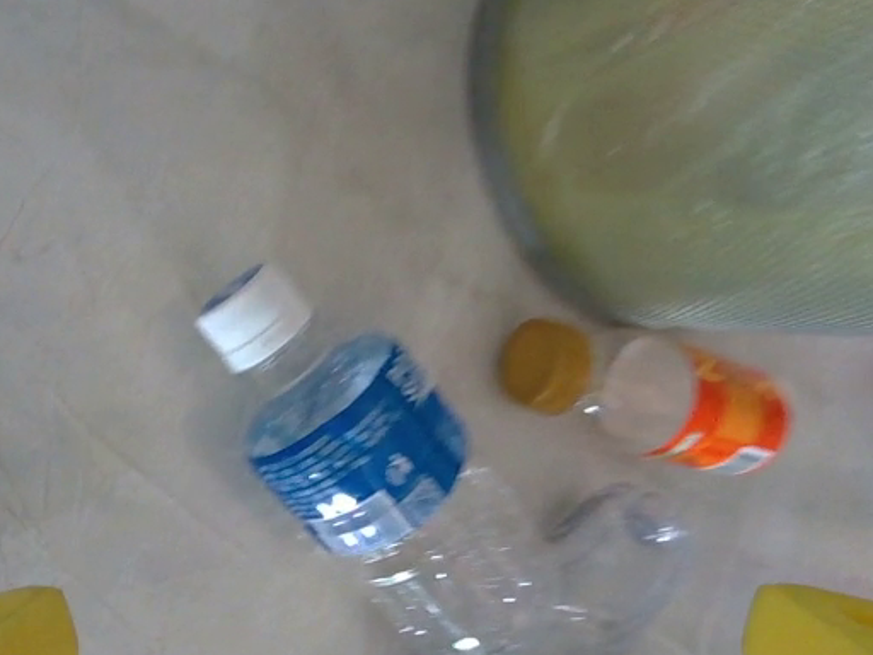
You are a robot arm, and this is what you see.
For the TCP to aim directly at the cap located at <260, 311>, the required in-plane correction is 4.2 centimeters left and 0.2 centimeters up.
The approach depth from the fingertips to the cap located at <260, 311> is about 11.4 centimeters.
